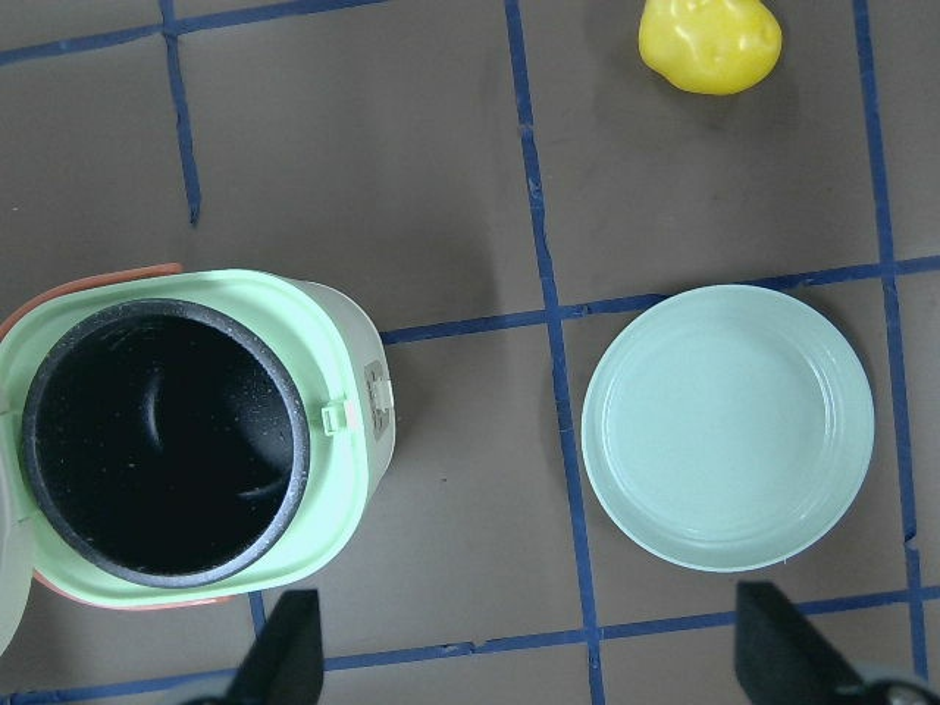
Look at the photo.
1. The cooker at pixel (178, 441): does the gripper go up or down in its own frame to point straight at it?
down
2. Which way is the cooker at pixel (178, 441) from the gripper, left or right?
left
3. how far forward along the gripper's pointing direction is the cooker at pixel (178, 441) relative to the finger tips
27.7cm
